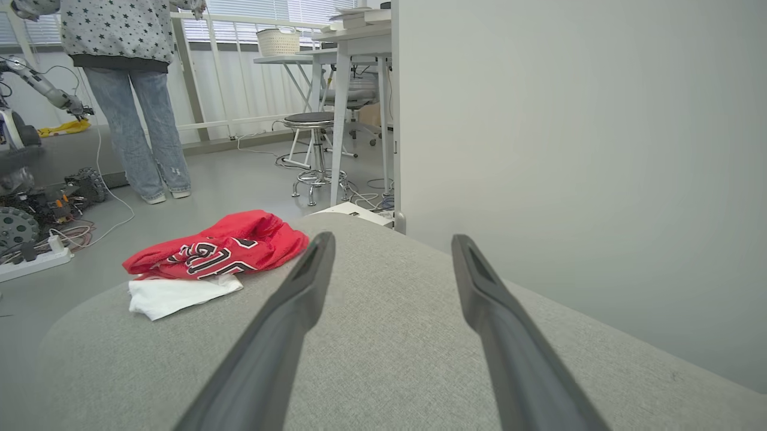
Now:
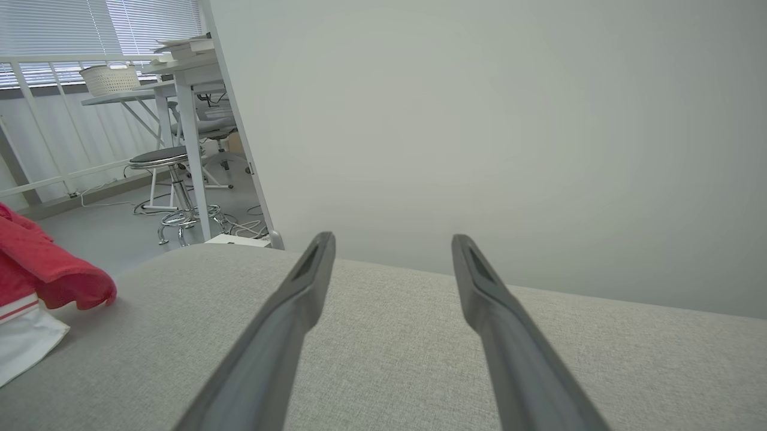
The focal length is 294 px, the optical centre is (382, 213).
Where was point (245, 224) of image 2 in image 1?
[364, 195]
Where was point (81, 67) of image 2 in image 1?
[257, 29]
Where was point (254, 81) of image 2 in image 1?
[424, 57]
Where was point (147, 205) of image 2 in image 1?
[287, 158]
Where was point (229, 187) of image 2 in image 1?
[354, 155]
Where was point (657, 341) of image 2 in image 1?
out of view
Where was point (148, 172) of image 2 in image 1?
[291, 130]
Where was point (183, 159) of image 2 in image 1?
[328, 125]
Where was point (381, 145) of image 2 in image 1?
[563, 151]
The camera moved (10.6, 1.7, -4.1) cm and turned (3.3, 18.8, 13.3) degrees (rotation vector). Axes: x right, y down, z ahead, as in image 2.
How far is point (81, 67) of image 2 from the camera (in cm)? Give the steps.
Match in image 1: (257, 29)
Lens distortion: too large to triangulate
Depth by eye ≈ 221.1 cm
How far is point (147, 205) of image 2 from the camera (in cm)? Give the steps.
Match in image 1: (287, 158)
Lens distortion: small
Without the rotation = (287, 158) rotated by (-3.3, -18.8, -13.3) degrees = (154, 207)
Parallax in x = 154 − 147 = 7 px, too small to triangulate
Depth by eye ≈ 211.1 cm
